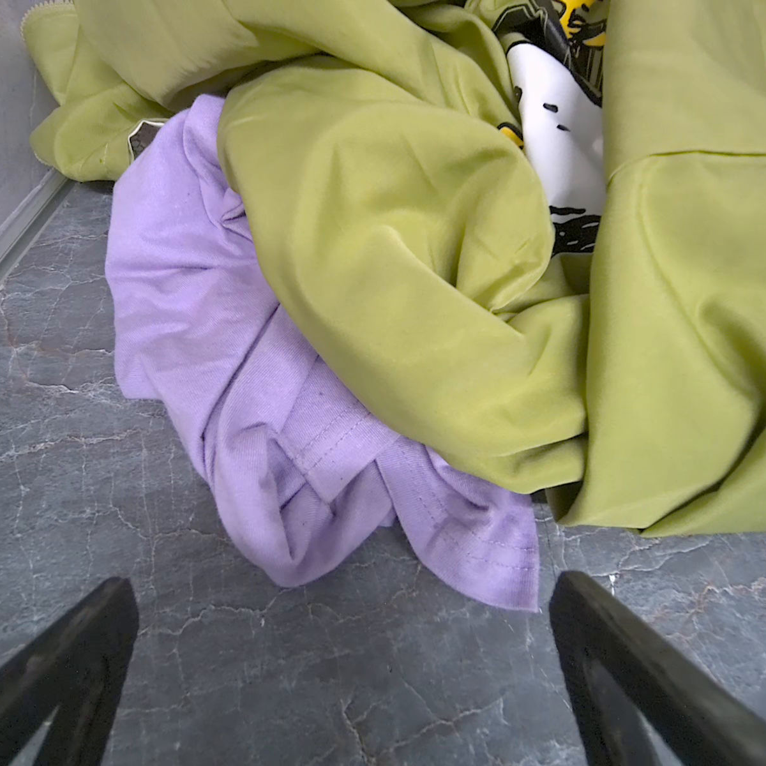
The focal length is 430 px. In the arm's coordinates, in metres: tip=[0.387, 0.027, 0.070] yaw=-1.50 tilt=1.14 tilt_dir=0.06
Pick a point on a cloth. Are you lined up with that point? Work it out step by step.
Cloth: pixel (197, 318)
Going straight down, the gripper lands at: (336, 651)
Gap right in the picture ≈ -0.061 m
Gap up in the picture ≈ 0.111 m
Picture right, in the arm's axes = (cos(yaw), sin(yaw)) = (cos(-1.50), sin(-1.50)) = (0.071, -0.997)
Picture up, in the arm's axes = (-sin(yaw), cos(yaw)) = (0.997, 0.071)
Move = gap right * picture right + gap up * picture up = -0.061 * (0.071, -0.997) + 0.111 * (0.997, 0.071) = (0.106, 0.069) m
Goal = tip + move = (0.387, 0.027) + (0.106, 0.069) = (0.493, 0.096) m
Distance to move = sqrt(0.106^2 + 0.069^2) = 0.126 m
Lined up (within 0.02 m)? 0.126 >= 0.02, so no
